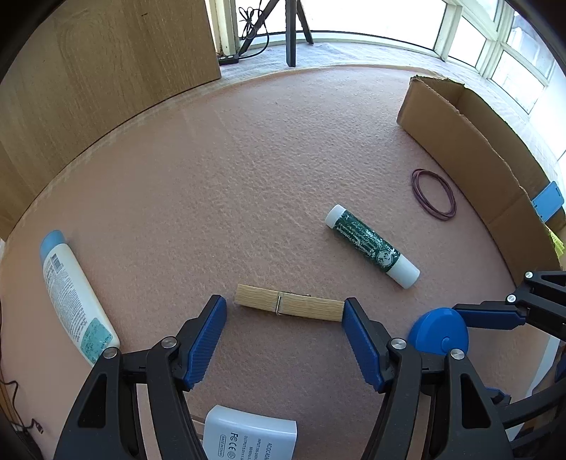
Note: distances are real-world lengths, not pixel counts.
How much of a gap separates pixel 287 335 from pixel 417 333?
0.08m

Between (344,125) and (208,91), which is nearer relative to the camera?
(344,125)

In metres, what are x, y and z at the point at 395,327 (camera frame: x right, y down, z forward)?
(0.069, 0.054, 0.116)

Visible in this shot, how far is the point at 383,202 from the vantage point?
0.503 feet

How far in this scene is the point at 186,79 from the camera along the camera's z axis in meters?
0.23

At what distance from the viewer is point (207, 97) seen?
221 mm

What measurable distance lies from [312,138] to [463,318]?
0.19 m

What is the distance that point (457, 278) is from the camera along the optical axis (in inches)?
5.01

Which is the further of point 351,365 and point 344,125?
point 344,125

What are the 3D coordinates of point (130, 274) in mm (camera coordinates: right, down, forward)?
(-113, 24, 130)

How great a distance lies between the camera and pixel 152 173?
0.17m

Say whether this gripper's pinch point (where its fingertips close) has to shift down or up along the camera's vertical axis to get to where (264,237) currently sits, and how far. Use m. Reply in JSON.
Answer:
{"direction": "up", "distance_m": 0.037}

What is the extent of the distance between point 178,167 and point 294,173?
10.3cm

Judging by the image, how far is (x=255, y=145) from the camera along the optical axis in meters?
0.18

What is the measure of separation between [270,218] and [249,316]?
66 millimetres

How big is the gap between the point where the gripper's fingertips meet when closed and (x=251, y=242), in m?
0.04

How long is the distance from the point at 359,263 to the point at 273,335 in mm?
70

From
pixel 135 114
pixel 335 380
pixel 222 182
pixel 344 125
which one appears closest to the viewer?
pixel 335 380

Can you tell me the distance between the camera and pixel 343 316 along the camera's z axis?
0.11m

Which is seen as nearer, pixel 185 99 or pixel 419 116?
pixel 419 116

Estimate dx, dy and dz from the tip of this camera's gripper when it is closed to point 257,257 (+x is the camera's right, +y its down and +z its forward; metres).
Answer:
(-0.017, -0.025, 0.005)

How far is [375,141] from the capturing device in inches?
7.19

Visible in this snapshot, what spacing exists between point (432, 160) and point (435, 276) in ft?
0.41

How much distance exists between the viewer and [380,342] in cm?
7.7

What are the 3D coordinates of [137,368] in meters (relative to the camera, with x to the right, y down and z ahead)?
(-0.058, 0.050, 0.061)

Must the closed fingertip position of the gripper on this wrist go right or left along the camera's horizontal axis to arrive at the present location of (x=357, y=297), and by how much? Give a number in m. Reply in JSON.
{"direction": "right", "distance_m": 0.045}

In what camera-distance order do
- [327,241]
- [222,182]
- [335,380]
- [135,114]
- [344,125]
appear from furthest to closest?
[135,114] > [344,125] > [222,182] > [327,241] > [335,380]
